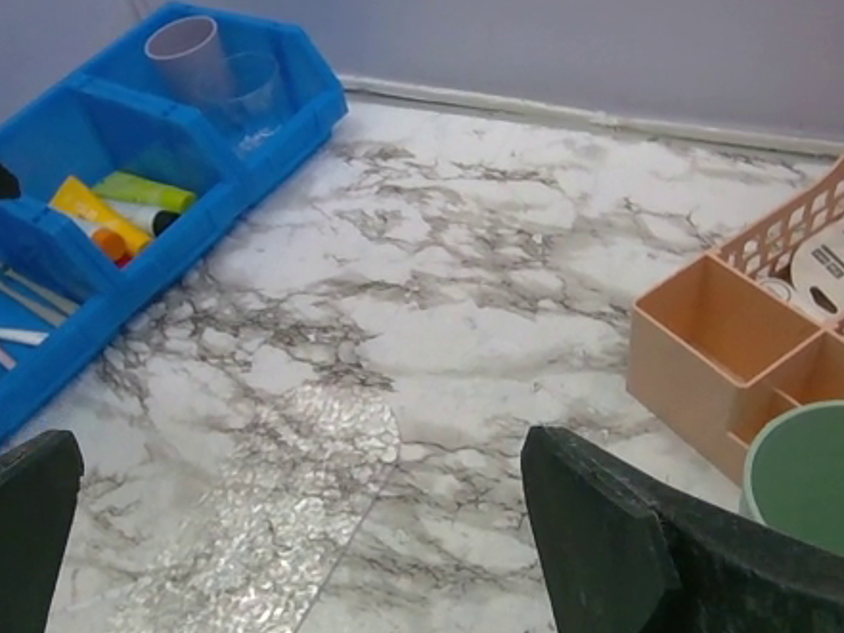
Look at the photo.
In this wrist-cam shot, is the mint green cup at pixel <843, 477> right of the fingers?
yes

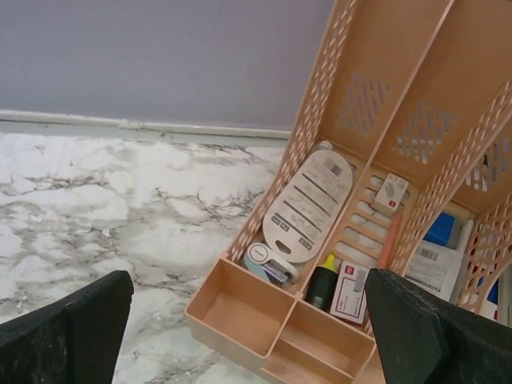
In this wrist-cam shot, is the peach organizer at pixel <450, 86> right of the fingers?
yes

